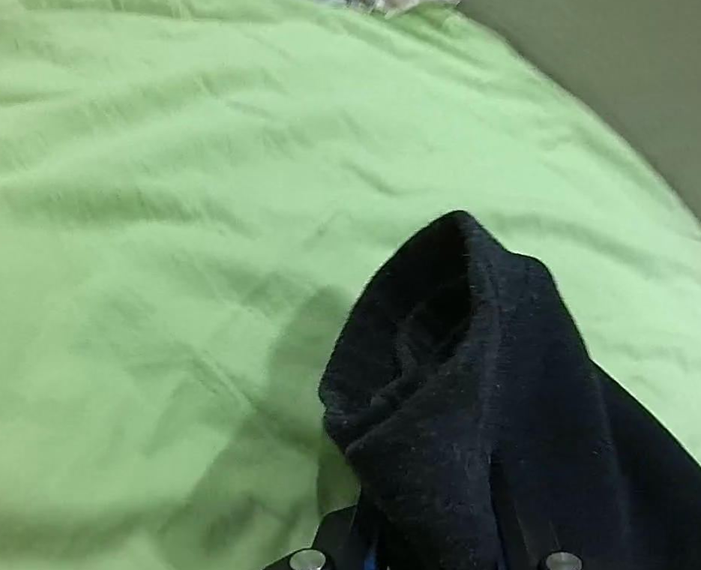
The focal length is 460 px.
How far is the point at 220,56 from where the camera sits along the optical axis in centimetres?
22.2

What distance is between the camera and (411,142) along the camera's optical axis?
25.7 cm

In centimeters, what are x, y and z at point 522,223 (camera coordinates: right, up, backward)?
(10.2, 3.9, -26.4)

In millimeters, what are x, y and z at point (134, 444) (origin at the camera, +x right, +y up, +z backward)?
(-61, -40, -112)

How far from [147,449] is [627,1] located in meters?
0.582

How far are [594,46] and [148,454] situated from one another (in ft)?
1.839

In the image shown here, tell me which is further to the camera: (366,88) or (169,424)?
(366,88)

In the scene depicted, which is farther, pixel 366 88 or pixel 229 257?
pixel 366 88

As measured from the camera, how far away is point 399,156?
24.2cm

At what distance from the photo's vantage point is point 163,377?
12.4cm

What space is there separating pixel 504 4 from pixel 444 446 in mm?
545

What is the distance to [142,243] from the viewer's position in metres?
0.146

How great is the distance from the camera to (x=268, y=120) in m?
0.208

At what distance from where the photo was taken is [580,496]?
120mm

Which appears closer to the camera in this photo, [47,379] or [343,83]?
[47,379]

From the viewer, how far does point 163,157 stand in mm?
168
